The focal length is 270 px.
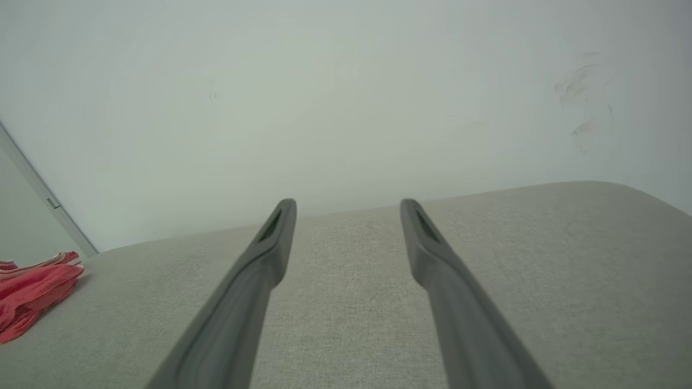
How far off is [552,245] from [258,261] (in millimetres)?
337

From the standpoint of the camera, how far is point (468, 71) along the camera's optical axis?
19.79 inches

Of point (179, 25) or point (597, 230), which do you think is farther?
point (179, 25)

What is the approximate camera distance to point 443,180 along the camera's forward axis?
604 mm

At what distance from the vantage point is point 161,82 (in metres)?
0.57

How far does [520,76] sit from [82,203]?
1190mm

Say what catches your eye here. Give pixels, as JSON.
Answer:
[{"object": "garment", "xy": [32, 294]}]

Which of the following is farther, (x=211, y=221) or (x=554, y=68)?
(x=211, y=221)

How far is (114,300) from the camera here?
14.96 inches

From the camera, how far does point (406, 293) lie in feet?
0.89

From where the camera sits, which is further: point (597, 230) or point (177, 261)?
point (177, 261)

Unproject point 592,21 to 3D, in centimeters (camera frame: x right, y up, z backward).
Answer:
(44.6, 30.7, -44.5)

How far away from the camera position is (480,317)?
6.1 cm

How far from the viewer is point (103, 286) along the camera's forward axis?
16.88 inches

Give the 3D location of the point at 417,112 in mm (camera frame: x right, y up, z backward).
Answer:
(151, 165, -545)

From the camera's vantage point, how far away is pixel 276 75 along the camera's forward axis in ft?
1.78

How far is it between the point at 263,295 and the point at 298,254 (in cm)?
31.1

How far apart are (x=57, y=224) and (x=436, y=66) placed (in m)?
1.14
